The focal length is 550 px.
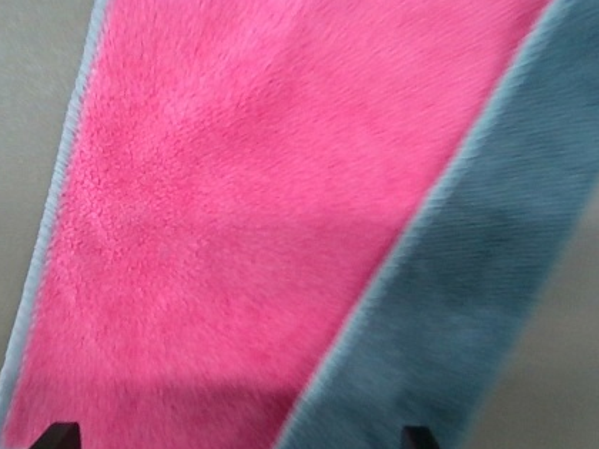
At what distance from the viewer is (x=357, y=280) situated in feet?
0.67

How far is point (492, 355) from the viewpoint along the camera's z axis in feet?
0.68

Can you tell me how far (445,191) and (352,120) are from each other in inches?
1.64

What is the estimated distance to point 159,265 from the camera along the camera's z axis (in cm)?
20.2

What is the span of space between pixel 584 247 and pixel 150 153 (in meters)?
0.16

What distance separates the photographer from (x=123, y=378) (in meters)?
0.21

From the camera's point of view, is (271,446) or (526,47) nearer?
(526,47)

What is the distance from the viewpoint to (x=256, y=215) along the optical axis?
200 mm

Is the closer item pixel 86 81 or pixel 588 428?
pixel 86 81

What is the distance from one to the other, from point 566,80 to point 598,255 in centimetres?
6.6

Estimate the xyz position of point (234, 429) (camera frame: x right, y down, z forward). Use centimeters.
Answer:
(-2.5, 7.9, 20.9)

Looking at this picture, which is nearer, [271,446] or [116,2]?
[116,2]

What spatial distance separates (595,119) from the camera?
19.3 cm

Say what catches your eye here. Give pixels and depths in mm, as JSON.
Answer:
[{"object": "towel", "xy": [280, 180], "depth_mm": 199}]

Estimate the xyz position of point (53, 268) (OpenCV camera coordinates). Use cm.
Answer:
(-9.1, 1.6, 20.1)

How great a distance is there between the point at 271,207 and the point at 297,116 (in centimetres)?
3.4

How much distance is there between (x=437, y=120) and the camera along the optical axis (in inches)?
7.78

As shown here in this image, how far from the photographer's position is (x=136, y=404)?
0.21 metres
